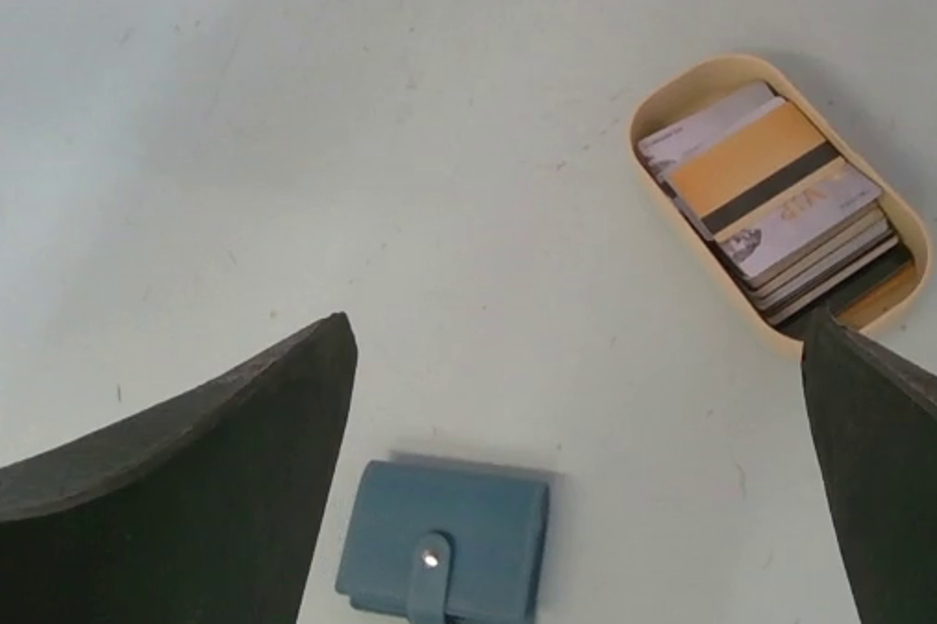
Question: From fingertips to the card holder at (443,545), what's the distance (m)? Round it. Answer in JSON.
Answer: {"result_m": 0.31}

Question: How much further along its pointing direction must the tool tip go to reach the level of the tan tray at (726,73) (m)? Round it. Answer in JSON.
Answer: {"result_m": 0.31}

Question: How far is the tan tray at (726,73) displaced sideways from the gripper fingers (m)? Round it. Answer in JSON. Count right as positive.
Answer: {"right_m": 0.09}

